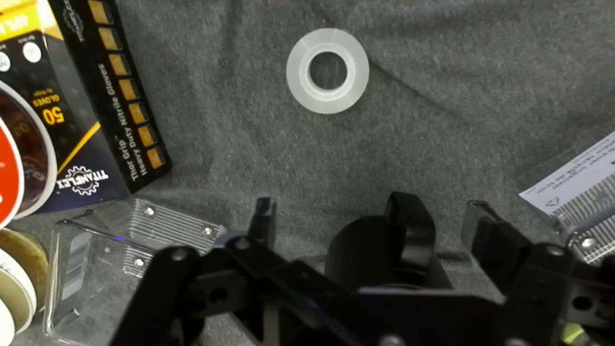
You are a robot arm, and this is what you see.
depth margin point (19,262) over point (504,105):
2.4 inches
camera-nearest of point (401,234) and point (460,118):
point (401,234)
Euclidean point (280,209)–point (401,234):
4.7 inches
sensor-to-point (296,291) distance:
3.4 inches
depth reading for point (280,209):
11.4 inches
point (596,34) observed depth:
9.1 inches
